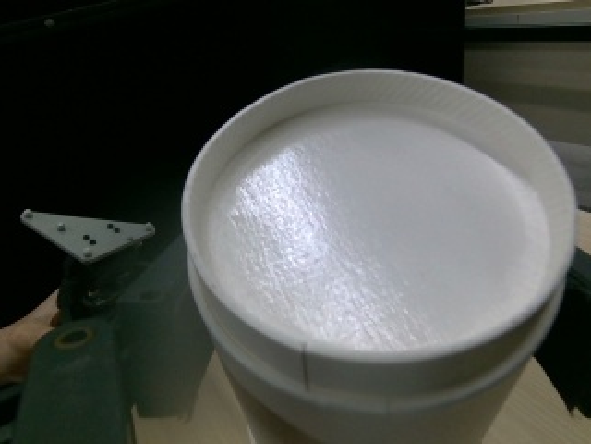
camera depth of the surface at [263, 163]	0.085 metres
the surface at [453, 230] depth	0.070 metres
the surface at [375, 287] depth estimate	0.065 metres
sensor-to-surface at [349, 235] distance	0.072 metres
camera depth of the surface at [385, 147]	0.084 metres
